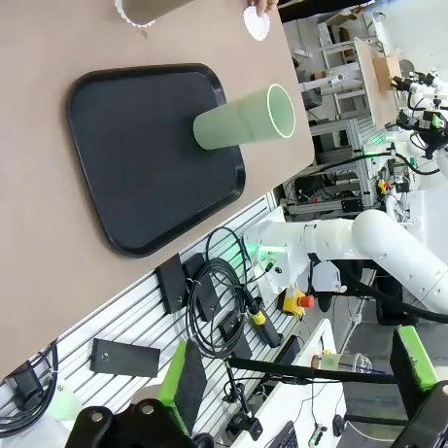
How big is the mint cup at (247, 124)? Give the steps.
Physical size ≈ 17.2 cm
Endpoints: (199, 144), (293, 106)
Size in the image = sqrt((293 - 199)^2 + (144 - 106)^2) = 101 px
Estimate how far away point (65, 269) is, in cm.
37.0
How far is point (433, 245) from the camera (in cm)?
219.9
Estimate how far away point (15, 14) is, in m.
0.285
